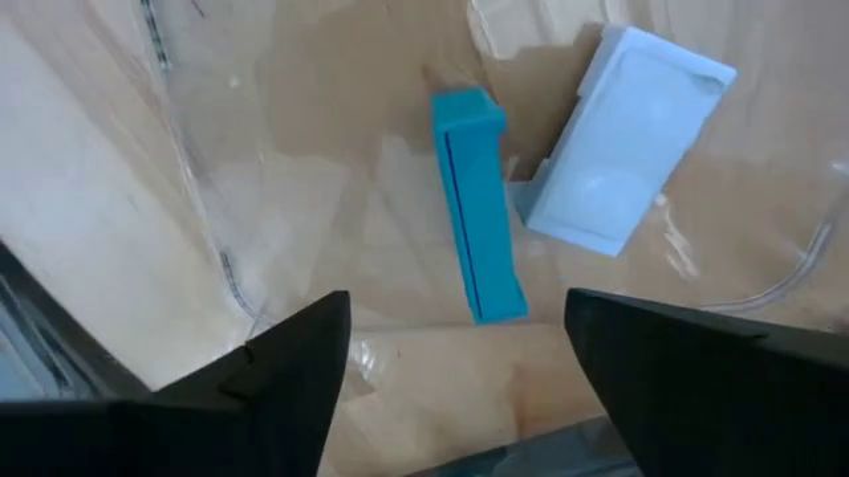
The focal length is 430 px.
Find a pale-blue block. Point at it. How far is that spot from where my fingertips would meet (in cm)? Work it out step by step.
Where the fingertips would meet: pixel (464, 311), depth: about 10.9 cm
Pale-blue block: pixel (624, 139), depth: about 12.3 cm
Ahead = object depth - fingertip depth = 12.3 - 10.9 = 1.4 cm
Right of the fingertips: about 4.7 cm
Down from the fingertips: about -4.6 cm
Total distance = sqrt(ahead^2 + right^2 + down^2) = sqrt(1.4^2 + 4.7^2 + (-4.6)^2) = 6.7 cm
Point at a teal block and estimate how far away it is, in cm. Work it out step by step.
Position in the image: (474, 211)
Opposite edges: (447, 209), (506, 202)
Span in the image = sqrt((506 - 447)^2 + (209 - 202)^2) = 59 px
True span: about 1.5 cm
Distance = focal length * true span / span in the image = 430 * 1.5 / 59 = 10.9 cm
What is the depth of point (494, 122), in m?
0.100
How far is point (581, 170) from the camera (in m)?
0.127
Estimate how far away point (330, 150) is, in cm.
14.1
